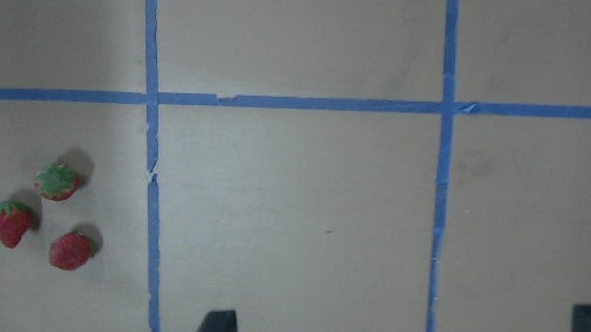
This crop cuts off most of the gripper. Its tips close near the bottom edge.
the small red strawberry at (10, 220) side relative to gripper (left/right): left
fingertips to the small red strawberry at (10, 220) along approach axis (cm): 28.5
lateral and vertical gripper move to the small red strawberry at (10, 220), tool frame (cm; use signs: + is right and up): [-30.5, -5.3]
